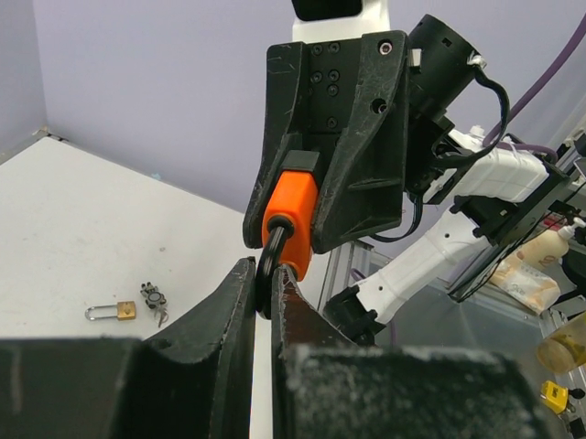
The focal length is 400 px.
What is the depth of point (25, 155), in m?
0.841
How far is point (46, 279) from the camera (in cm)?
64.8
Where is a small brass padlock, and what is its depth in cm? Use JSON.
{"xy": [125, 306], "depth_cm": 64.1}
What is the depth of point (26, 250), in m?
0.677
